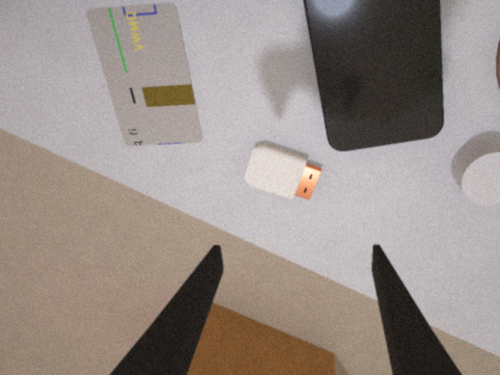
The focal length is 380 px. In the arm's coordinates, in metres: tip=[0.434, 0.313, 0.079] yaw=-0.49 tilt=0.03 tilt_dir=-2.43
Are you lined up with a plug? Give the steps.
Plug: pixel (281, 173)
Spot straight below the gripper: (307, 149)
Gap right in the picture ≈ -0.018 m
Gap up in the picture ≈ -0.013 m
Picture right, in the arm's axes = (cos(yaw), sin(yaw)) = (cos(-0.49), sin(-0.49)) = (0.882, -0.471)
Picture up, in the arm's axes = (-sin(yaw), cos(yaw)) = (0.471, 0.882)
Move = gap right * picture right + gap up * picture up = -0.018 * (0.882, -0.471) + (-0.013) * (0.471, 0.882) = (-0.022, -0.003) m
Goal = tip + move = (0.434, 0.313) + (-0.022, -0.003) = (0.412, 0.310) m
Distance to move = sqrt((-0.022)^2 + (-0.003)^2) = 0.022 m
Lined up (within 0.02 m)? 0.022 >= 0.02, so no
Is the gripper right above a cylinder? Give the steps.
Cylinder: pixel (486, 171)
Spot straight below the gripper: (307, 149)
Gap right in the picture ≈ 0.110 m
Gap up in the picture ≈ -0.007 m
Picture right, in the arm's axes = (cos(yaw), sin(yaw)) = (cos(-0.49), sin(-0.49)) = (0.882, -0.471)
Picture up, in the arm's axes = (-sin(yaw), cos(yaw)) = (0.471, 0.882)
Move = gap right * picture right + gap up * picture up = 0.110 * (0.882, -0.471) + (-0.007) * (0.471, 0.882) = (0.094, -0.058) m
Goal = tip + move = (0.434, 0.313) + (0.094, -0.058) = (0.528, 0.255) m
Distance to move = sqrt(0.094^2 + (-0.058)^2) = 0.110 m
Lined up (within 0.02 m)? 0.110 >= 0.02, so no
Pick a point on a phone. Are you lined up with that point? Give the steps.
Phone: pixel (375, 36)
Spot straight below the gripper: (307, 149)
Gap right in the picture ≈ 0.040 m
Gap up in the picture ≈ 0.071 m
Picture right, in the arm's axes = (cos(yaw), sin(yaw)) = (cos(-0.49), sin(-0.49)) = (0.882, -0.471)
Picture up, in the arm's axes = (-sin(yaw), cos(yaw)) = (0.471, 0.882)
Move = gap right * picture right + gap up * picture up = 0.040 * (0.882, -0.471) + 0.071 * (0.471, 0.882) = (0.069, 0.044) m
Goal = tip + move = (0.434, 0.313) + (0.069, 0.044) = (0.503, 0.357) m
Distance to move = sqrt(0.069^2 + 0.044^2) = 0.082 m
Lined up (within 0.02 m)? 0.082 >= 0.02, so no
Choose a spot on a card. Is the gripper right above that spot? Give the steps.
Card: pixel (147, 73)
Spot straight below the gripper: (307, 149)
Gap right in the picture ≈ -0.098 m
Gap up in the picture ≈ 0.053 m
Picture right, in the arm's axes = (cos(yaw), sin(yaw)) = (cos(-0.49), sin(-0.49)) = (0.882, -0.471)
Picture up, in the arm's axes = (-sin(yaw), cos(yaw)) = (0.471, 0.882)
Move = gap right * picture right + gap up * picture up = -0.098 * (0.882, -0.471) + 0.053 * (0.471, 0.882) = (-0.061, 0.093) m
Goal = tip + move = (0.434, 0.313) + (-0.061, 0.093) = (0.373, 0.406) m
Distance to move = sqrt((-0.061)^2 + 0.093^2) = 0.111 m
Lined up (within 0.02 m)? 0.111 >= 0.02, so no
